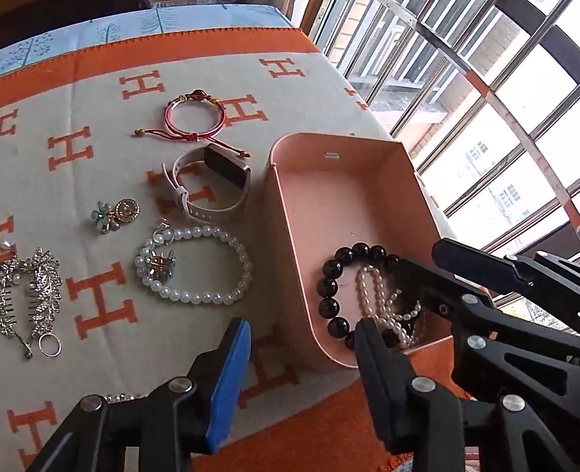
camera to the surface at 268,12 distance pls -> 0.449 meters
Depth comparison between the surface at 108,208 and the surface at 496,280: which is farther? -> The surface at 108,208
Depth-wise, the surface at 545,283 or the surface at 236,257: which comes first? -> The surface at 545,283
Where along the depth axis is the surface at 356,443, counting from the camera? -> 0.184 meters
